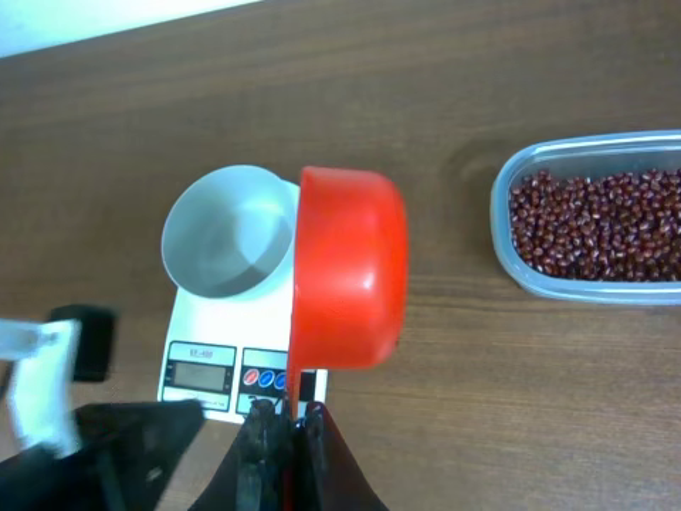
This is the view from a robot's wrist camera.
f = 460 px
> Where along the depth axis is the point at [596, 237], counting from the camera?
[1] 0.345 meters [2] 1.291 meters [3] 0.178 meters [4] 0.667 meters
1
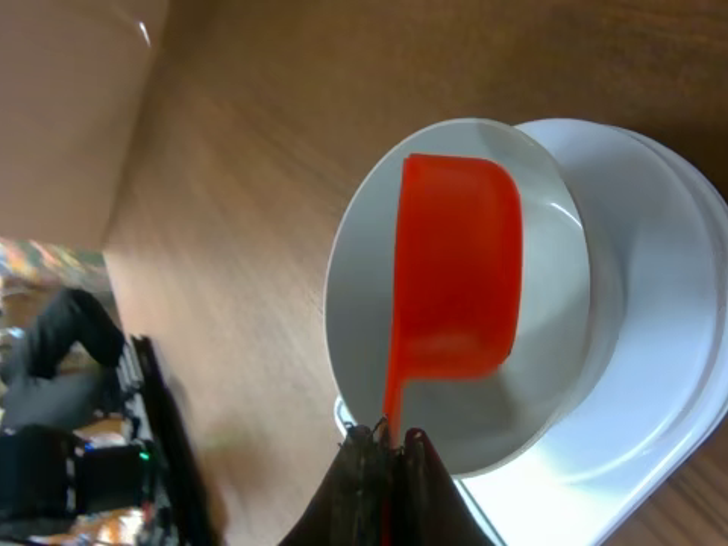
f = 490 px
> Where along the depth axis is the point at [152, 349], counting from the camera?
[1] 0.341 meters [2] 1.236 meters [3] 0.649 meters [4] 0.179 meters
3
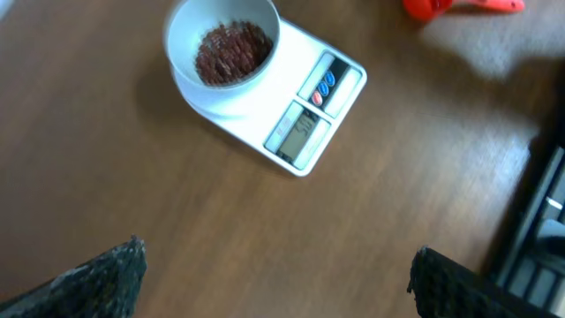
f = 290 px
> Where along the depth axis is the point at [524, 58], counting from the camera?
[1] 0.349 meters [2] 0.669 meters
1
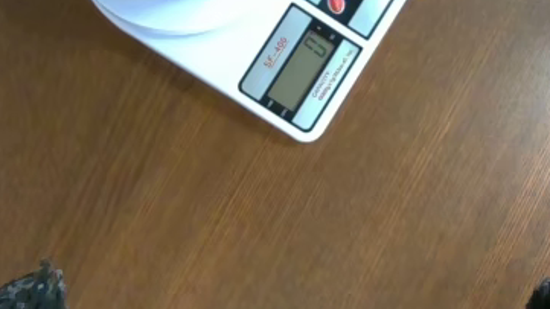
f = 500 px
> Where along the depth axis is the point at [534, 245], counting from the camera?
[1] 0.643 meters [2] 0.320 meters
2
